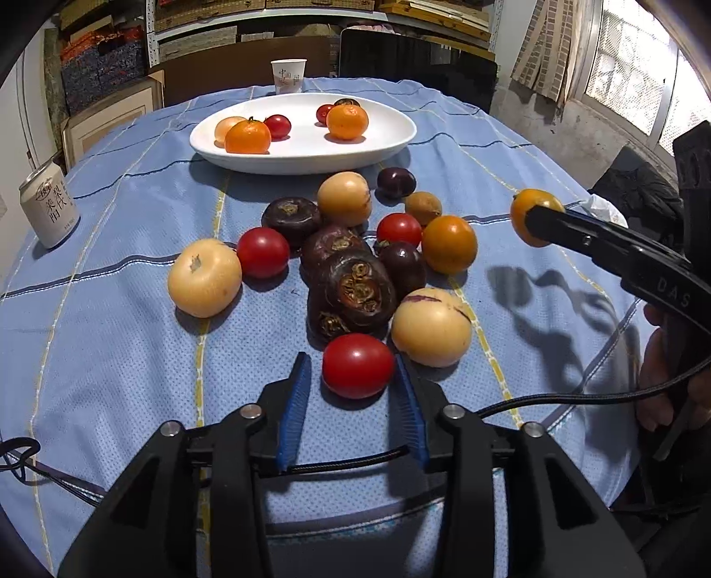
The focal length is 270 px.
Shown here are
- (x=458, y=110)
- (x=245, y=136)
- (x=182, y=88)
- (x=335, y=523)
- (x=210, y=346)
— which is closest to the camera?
(x=335, y=523)

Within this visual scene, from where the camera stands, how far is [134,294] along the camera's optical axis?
14.3cm

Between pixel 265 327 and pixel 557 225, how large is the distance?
0.168 meters

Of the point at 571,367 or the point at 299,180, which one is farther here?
the point at 299,180

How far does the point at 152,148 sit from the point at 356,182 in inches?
14.02

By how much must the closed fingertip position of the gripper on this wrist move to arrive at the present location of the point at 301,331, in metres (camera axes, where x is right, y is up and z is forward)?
(-0.026, 0.015, 0.010)

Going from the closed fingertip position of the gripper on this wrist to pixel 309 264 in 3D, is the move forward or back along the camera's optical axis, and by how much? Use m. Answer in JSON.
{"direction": "forward", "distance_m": 0.023}

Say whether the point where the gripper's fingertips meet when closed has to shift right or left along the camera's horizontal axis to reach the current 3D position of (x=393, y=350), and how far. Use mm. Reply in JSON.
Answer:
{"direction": "right", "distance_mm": 22}

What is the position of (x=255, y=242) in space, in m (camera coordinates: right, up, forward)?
(-0.054, 0.028, 0.146)

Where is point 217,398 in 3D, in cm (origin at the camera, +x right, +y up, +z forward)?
(-6.5, -5.1, 11.4)

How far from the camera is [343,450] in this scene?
106 millimetres

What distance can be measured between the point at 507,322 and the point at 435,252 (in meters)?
0.066

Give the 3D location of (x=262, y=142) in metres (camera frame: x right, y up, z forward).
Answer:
(-0.084, 0.142, 0.220)

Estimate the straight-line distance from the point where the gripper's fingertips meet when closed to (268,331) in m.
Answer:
0.048

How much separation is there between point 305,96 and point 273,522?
470mm

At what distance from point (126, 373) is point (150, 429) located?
3.8 cm

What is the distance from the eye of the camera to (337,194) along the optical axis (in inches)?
6.77

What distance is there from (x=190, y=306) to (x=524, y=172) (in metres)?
0.417

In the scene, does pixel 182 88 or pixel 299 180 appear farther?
pixel 182 88

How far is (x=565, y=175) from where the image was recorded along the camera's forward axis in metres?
0.328

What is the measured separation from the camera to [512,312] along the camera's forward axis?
15.9 centimetres

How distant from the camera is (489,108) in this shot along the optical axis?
132.6 centimetres

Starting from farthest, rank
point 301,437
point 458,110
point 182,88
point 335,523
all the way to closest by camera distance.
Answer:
1. point 182,88
2. point 458,110
3. point 301,437
4. point 335,523

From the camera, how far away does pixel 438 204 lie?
19.5cm

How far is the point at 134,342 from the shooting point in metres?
0.124

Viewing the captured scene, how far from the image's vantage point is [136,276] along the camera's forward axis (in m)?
0.151

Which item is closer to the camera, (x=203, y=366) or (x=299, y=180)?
(x=203, y=366)
